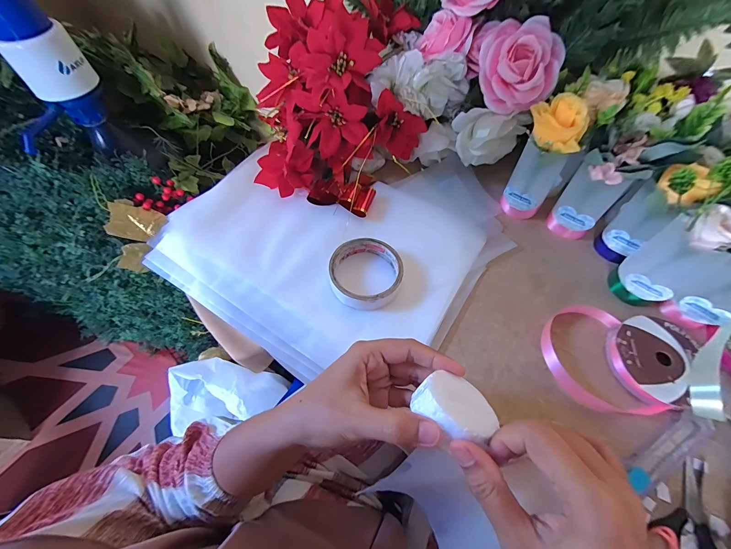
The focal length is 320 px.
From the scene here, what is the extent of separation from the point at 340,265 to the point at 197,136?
76.4cm

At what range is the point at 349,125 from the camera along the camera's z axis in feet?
1.396

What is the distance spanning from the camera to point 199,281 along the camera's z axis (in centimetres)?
39.1

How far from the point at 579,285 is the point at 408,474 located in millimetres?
310

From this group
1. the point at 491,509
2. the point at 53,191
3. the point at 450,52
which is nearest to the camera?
the point at 491,509

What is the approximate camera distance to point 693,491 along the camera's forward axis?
0.940ft

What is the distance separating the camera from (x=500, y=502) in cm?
17.0

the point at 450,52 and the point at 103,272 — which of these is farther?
the point at 103,272

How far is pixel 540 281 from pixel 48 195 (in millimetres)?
946

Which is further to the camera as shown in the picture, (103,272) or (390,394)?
(103,272)

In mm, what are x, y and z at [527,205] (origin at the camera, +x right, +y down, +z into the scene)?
(219, -93, 427)

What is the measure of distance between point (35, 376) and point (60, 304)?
0.995 ft

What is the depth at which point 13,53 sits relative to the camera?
56.6cm

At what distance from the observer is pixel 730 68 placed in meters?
0.358

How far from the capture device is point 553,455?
0.539 ft

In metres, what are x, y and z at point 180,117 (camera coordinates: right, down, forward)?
(-0.509, -0.433, 0.871)

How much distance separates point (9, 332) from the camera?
0.860m

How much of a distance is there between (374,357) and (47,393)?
3.756ft

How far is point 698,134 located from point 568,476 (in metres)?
0.387

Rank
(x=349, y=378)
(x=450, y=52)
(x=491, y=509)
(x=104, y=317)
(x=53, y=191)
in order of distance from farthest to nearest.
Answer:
1. (x=104, y=317)
2. (x=53, y=191)
3. (x=450, y=52)
4. (x=349, y=378)
5. (x=491, y=509)

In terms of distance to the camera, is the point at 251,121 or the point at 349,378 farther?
the point at 251,121

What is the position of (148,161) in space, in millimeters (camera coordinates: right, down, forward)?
(-512, -267, 746)

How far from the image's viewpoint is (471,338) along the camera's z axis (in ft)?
1.173
